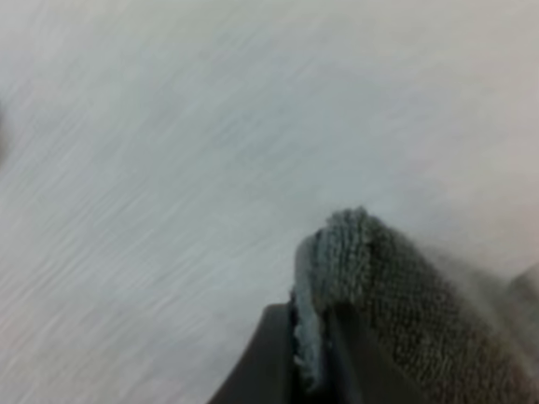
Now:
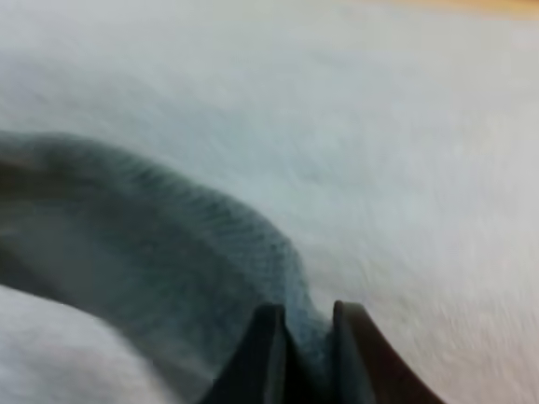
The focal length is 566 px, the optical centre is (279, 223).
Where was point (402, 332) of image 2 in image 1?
out of view
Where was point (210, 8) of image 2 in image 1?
out of view
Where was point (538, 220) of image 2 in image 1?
out of view
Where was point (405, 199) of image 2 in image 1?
out of view
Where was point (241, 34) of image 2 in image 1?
out of view
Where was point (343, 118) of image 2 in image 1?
out of view
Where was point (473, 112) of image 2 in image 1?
out of view
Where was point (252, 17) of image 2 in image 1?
out of view
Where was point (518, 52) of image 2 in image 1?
out of view
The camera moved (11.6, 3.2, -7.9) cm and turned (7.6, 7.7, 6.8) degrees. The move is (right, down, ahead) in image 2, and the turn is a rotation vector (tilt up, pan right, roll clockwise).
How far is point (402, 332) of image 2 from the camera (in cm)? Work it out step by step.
Same point in image 1: out of view, so can't triangulate
Estimated depth ~ 41.2 cm
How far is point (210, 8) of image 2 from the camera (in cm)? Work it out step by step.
Same point in image 1: out of view, so can't triangulate
Estimated depth ~ 54.0 cm
